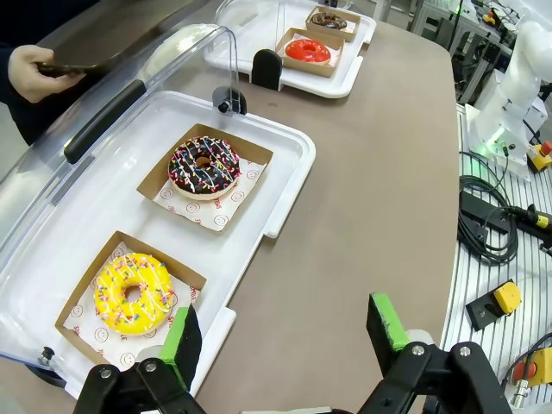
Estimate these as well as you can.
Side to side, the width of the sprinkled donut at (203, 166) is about 3.5 in.
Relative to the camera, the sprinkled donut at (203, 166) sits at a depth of 16.2 in.
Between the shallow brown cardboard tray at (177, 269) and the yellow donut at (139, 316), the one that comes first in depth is the yellow donut.
